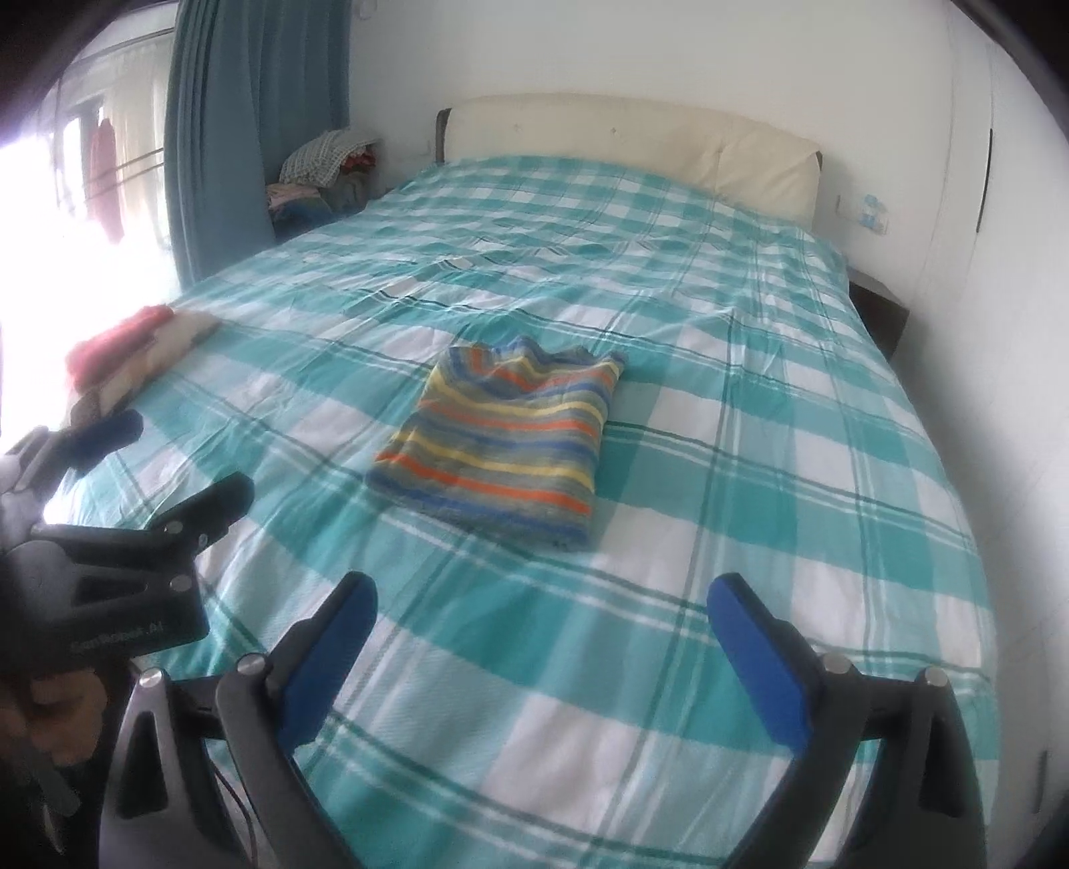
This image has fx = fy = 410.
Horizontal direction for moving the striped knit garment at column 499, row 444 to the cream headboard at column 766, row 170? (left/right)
Right.

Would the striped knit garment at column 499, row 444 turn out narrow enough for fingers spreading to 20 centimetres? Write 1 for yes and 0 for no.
1

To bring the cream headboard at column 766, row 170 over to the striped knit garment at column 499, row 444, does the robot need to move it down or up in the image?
Down.

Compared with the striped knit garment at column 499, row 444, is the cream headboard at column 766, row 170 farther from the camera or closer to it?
Farther.

